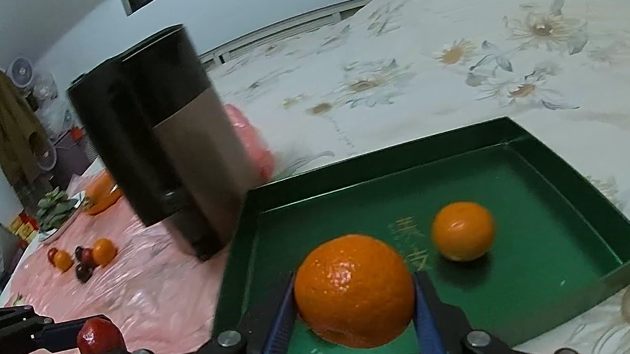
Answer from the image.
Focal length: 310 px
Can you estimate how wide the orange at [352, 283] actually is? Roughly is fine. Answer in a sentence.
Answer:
A gripper closing on the orange at [352, 283] needs an opening of about 41 millimeters.
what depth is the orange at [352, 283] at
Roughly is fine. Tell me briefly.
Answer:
The depth of the orange at [352, 283] is 95 millimeters.
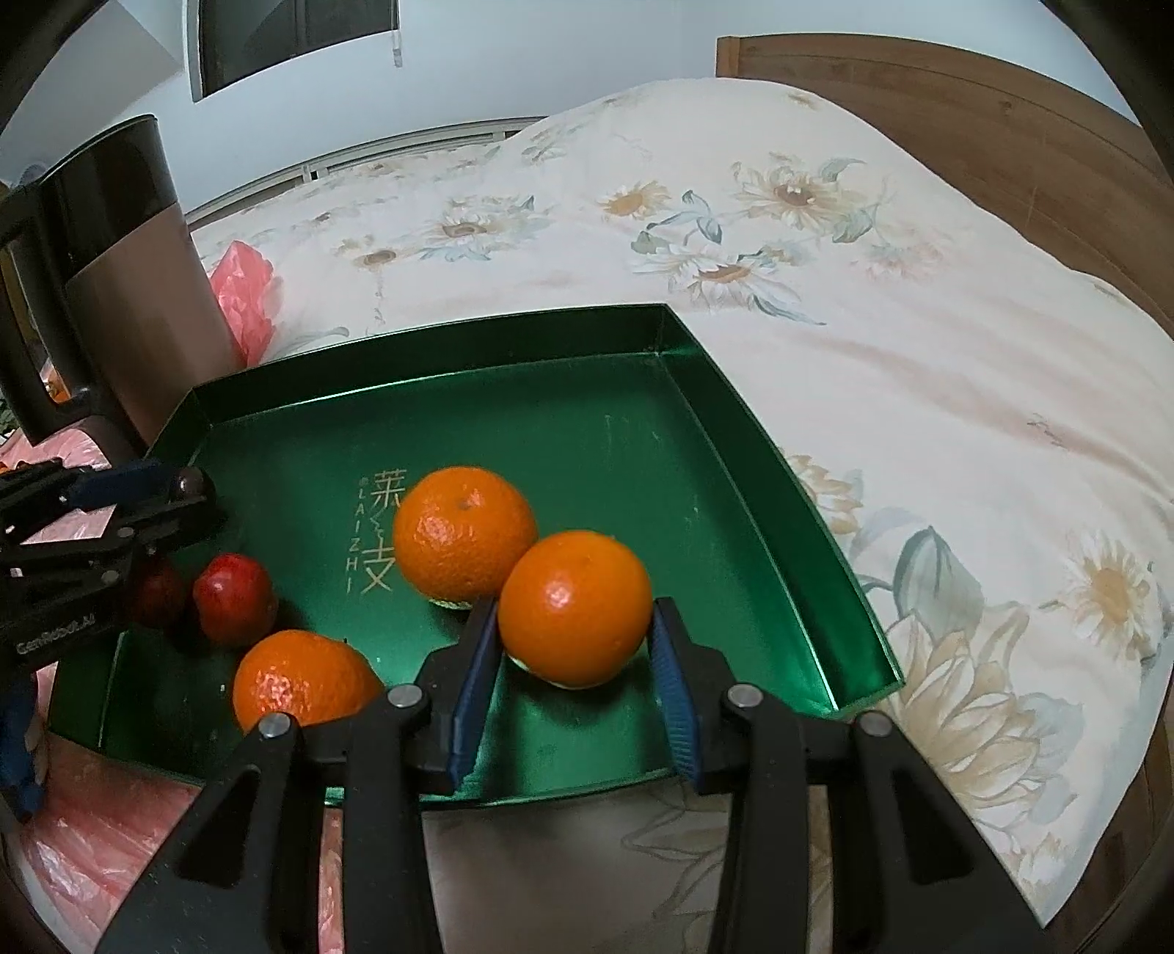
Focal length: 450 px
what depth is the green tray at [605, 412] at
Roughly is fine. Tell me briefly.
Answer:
The depth of the green tray at [605, 412] is 217 millimeters.
